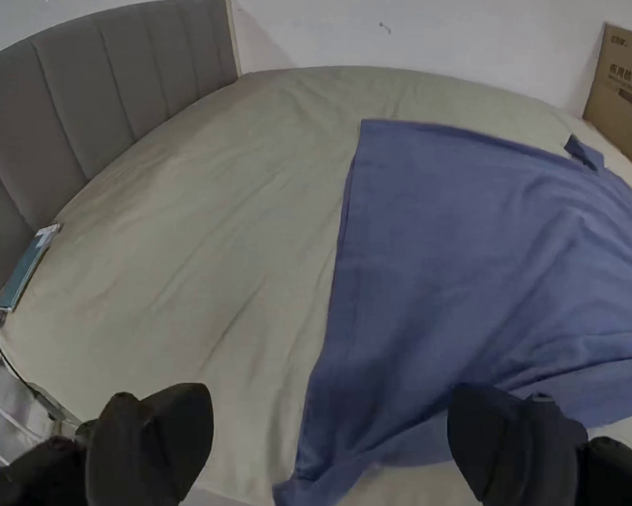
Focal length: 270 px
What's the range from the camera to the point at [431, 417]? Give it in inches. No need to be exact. 5 in
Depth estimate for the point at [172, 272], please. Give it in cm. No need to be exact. 24 cm
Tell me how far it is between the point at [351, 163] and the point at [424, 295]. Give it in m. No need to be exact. 0.21 m
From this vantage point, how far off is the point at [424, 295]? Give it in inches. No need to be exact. 8 in
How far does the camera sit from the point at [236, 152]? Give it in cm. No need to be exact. 40 cm
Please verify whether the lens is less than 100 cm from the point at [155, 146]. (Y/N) Y
